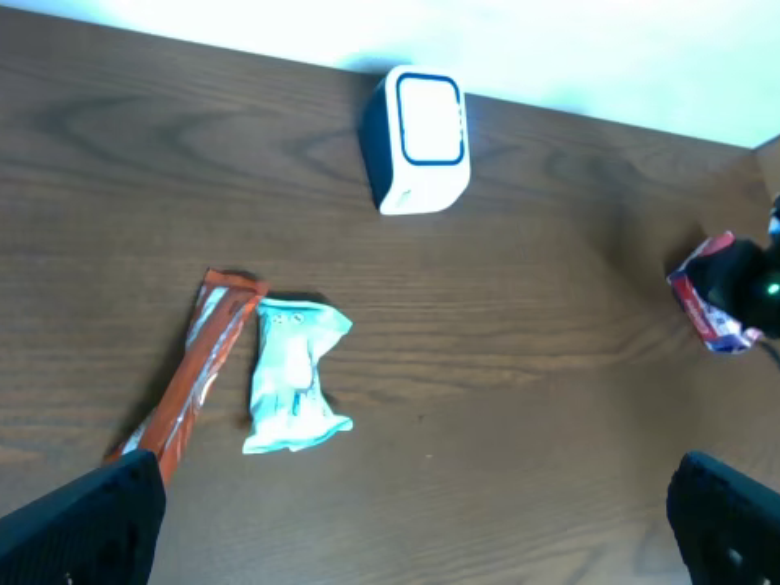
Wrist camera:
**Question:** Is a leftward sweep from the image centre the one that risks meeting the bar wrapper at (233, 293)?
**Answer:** Yes

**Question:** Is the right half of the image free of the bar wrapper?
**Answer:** Yes

